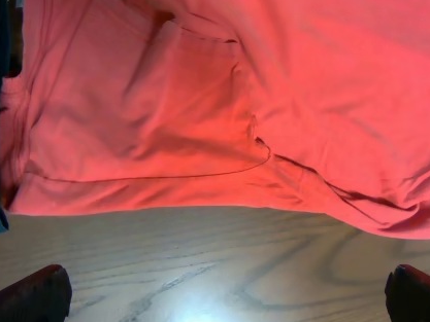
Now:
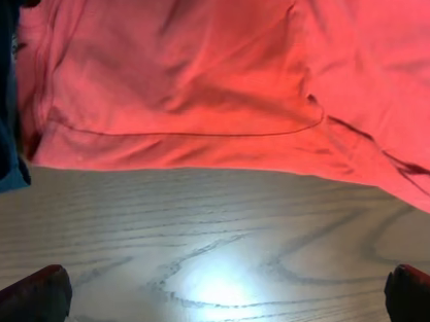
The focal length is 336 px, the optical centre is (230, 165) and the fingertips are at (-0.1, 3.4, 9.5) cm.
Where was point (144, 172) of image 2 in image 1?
[113, 214]
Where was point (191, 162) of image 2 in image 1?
[156, 202]
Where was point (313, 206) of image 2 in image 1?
[270, 235]
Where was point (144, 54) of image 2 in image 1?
[111, 110]
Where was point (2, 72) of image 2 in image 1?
out of view
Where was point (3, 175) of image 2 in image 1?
out of view
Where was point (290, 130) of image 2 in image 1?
[242, 168]
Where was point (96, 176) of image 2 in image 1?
[68, 221]
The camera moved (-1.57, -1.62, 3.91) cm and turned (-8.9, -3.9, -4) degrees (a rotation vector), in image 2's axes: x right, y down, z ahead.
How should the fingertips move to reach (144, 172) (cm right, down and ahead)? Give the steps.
In image 1: (113, 214)
Lens distortion: small
Corrected for the turn = (113, 214) rotated by (8.9, 3.9, 4) degrees = (138, 154)
Shift in y = 154 - 172 = -18 px
Pixels from centre = 154 - 165 = -11 px
Depth = (focal length × move down - pixels from centre × move ahead) / shift = (336 × (-1.62) - (-11) × 3.91) / (-18) = (-544.32 - (-43.01)) / (-18) = -501.31 / (-18) = 27.9 cm
Right of the camera = (x - centre x) × depth / focal length = (144 - 230) × 27.9 / 336 = -7.1 cm
Down from the camera = (y - centre y) × depth / focal length = (172 - 165) × 27.9 / 336 = 0.6 cm
From the fingertips = (right, down, depth) - fingertips = (-7.1, 0.6, 27.9) - (-0.1, 3.4, 9.5) = (-7.0, -2.8, 18.4) cm
Between the fingers? no
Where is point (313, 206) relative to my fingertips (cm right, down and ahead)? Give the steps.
In image 1: (270, 235)
Lens distortion: small
Corrected for the turn = (270, 235) rotated by (8.9, 3.9, 4) degrees = (289, 186)
Shift in x = 289 - 313 = -24 px
Pixels from centre = 289 - 230 = 59 px
Depth = (focal length × move right - pixels from centre × move ahead) / shift = (336 × (-1.57) - 59 × 3.91) / (-24) = (-527.52 - 230.69) / (-24) = -758.21 / (-24) = 31.6 cm
Right of the camera = (x - centre x) × depth / focal length = (313 - 230) × 31.6 / 336 = 7.8 cm
Down from the camera = (y - centre y) × depth / focal length = (206 - 165) × 31.6 / 336 = 3.9 cm
From the fingertips = (right, down, depth) - fingertips = (7.8, 3.9, 31.6) - (-0.1, 3.4, 9.5) = (7.9, 0.5, 22.1) cm
Between the fingers? no
